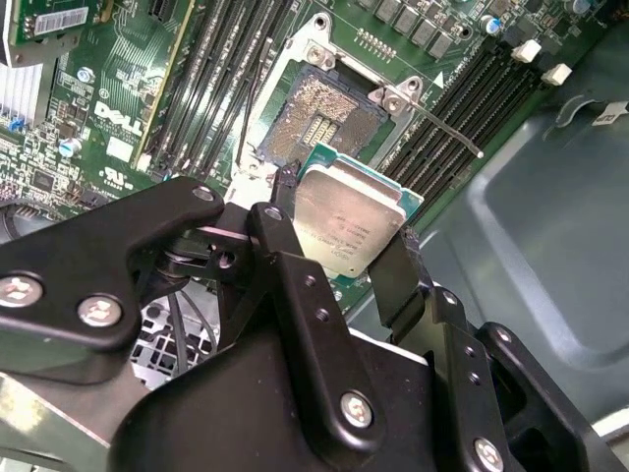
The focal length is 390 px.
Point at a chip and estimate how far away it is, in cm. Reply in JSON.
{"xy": [346, 208], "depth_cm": 14.5}
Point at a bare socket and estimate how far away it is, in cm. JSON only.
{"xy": [318, 117], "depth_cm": 20.9}
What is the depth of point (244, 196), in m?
0.230
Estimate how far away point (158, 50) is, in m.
0.194
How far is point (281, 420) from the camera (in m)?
0.063
